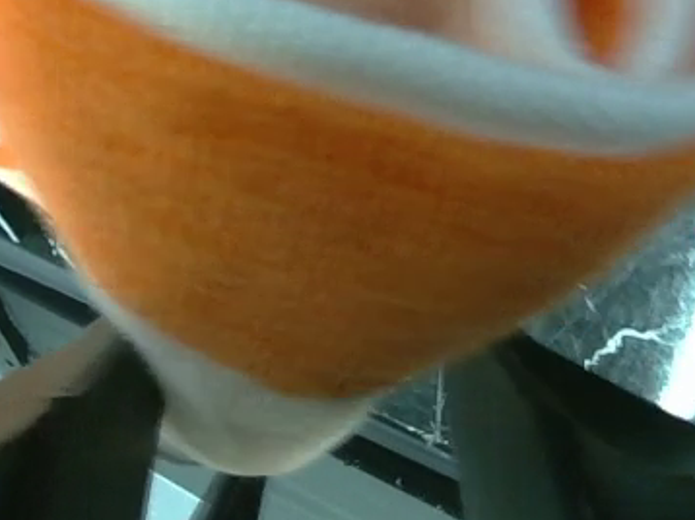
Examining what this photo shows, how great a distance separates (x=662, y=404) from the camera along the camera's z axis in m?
0.177

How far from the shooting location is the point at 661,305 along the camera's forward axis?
156 mm

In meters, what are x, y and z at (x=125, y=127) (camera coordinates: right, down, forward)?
(-0.023, -0.014, 0.076)

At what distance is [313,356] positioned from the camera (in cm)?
9.0

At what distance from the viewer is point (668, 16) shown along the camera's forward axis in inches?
3.33

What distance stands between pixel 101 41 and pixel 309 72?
0.021 meters

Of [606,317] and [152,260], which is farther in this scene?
[606,317]

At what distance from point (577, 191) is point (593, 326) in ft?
0.327

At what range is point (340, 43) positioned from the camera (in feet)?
0.239

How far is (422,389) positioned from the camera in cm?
22.7

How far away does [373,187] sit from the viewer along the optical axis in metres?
0.077

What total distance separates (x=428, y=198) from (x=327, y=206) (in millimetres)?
10

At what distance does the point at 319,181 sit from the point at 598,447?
3.7 cm

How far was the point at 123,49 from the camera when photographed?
0.239ft

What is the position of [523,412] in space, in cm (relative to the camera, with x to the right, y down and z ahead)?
(2.1, 1.8, 9.4)

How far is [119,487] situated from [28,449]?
3.7cm

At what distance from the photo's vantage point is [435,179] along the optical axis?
3.00 inches

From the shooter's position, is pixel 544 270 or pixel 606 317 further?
pixel 606 317

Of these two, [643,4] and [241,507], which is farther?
[241,507]

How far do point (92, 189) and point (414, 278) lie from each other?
3.6 centimetres

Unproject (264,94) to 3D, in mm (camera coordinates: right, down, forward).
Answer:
(-8, -16, 72)
